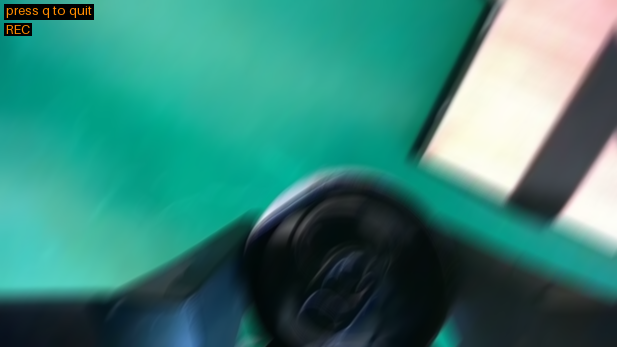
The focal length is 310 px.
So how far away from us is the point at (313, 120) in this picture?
252 mm
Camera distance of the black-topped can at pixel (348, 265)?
84 mm
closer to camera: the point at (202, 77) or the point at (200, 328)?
the point at (200, 328)
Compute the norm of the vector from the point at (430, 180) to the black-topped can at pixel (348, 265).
180 mm
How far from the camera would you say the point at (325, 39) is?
243 mm
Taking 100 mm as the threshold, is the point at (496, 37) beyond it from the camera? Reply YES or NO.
YES
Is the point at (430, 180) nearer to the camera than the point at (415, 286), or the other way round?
the point at (415, 286)
